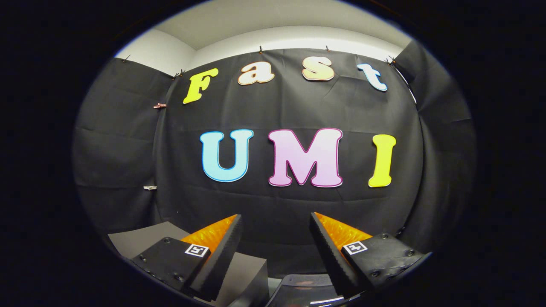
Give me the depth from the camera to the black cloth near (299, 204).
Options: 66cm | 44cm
66cm

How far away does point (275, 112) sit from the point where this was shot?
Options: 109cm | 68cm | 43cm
68cm

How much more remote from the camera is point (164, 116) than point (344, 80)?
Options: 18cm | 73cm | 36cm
18cm

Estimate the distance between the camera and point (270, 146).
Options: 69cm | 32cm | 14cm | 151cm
69cm

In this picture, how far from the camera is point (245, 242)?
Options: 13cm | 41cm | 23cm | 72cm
72cm

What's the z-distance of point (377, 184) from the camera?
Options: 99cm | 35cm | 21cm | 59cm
59cm

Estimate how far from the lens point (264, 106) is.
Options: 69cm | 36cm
69cm

